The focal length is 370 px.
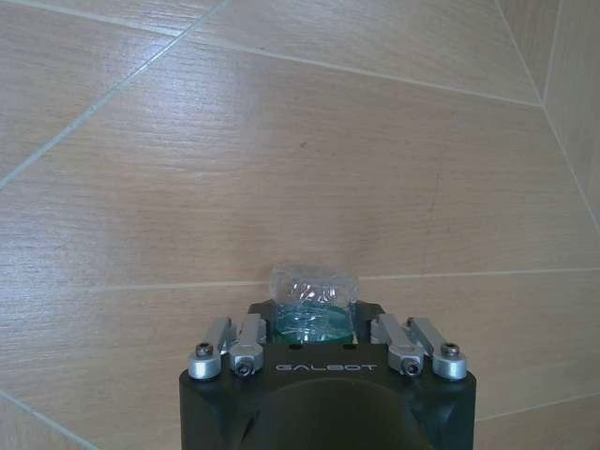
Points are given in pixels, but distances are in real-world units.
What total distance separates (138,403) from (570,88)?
399 mm

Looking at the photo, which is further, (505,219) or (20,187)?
(505,219)

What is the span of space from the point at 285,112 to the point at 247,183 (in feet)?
0.17

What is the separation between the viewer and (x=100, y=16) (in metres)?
0.19

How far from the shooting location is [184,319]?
0.23 metres

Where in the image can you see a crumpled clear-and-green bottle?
(312, 301)

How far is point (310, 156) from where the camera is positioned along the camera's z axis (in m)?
0.24

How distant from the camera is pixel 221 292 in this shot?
233 mm

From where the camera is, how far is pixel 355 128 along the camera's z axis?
24.4cm

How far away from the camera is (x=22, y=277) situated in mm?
198

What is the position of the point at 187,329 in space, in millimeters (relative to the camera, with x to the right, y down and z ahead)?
(-67, 63, 229)

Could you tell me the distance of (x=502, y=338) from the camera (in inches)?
12.46

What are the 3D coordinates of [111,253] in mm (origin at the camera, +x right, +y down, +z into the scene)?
(-105, 14, 209)

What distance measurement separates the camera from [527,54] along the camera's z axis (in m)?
0.28

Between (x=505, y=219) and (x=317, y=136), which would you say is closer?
(x=317, y=136)

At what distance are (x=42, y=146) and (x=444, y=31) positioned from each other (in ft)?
0.86

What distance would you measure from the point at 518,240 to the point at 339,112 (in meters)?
0.19

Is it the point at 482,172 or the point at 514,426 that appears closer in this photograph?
the point at 482,172
